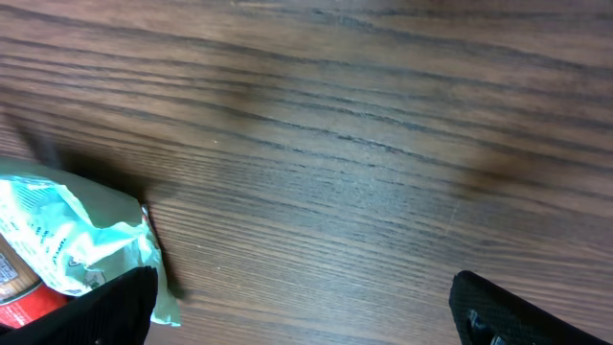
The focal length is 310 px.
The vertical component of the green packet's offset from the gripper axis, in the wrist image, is 0.003 metres up.
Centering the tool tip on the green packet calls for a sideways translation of 0.088 metres left.
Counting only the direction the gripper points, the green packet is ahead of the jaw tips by 0.026 metres.
